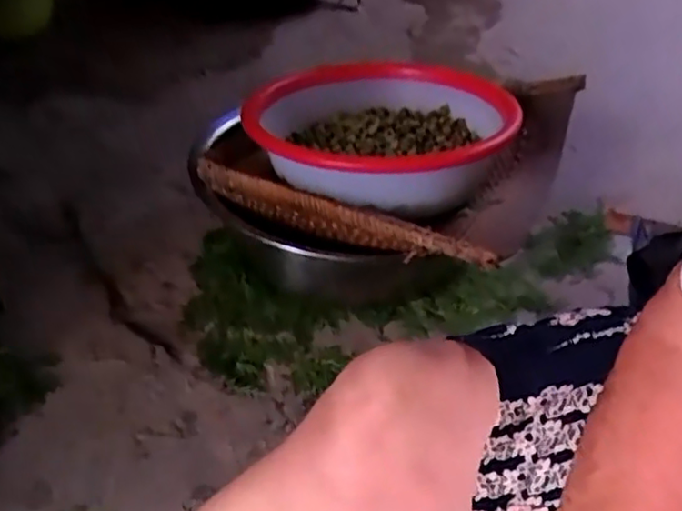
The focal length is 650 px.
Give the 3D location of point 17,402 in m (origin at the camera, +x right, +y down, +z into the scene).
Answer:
(-0.379, 0.172, 0.763)

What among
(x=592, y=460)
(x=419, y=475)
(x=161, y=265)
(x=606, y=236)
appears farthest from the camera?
(x=606, y=236)

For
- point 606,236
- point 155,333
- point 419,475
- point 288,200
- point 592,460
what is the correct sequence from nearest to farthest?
point 592,460, point 419,475, point 288,200, point 155,333, point 606,236

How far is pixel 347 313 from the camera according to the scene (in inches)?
34.93

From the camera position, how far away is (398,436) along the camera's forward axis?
12.90 inches

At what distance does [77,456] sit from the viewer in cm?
71.8

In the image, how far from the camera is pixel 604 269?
3.276 ft

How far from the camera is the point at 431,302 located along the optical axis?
2.973ft

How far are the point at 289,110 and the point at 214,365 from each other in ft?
1.242

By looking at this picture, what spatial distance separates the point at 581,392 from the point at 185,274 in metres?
0.705

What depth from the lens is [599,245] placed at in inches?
41.40

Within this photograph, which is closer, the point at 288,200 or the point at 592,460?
the point at 592,460

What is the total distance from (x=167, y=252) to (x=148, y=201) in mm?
182

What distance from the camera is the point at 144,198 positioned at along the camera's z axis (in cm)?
115.2

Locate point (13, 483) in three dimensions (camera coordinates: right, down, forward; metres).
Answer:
(-0.345, 0.239, 0.685)

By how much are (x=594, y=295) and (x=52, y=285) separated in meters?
0.785

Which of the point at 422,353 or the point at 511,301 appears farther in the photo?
the point at 511,301

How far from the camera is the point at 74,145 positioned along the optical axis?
1.177m

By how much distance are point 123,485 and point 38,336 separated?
25.4 centimetres

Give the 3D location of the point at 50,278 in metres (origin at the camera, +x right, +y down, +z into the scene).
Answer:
(-0.418, 0.033, 0.937)

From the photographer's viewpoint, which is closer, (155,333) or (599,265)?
(155,333)

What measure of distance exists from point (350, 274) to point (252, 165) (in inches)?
8.99

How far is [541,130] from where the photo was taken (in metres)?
0.972
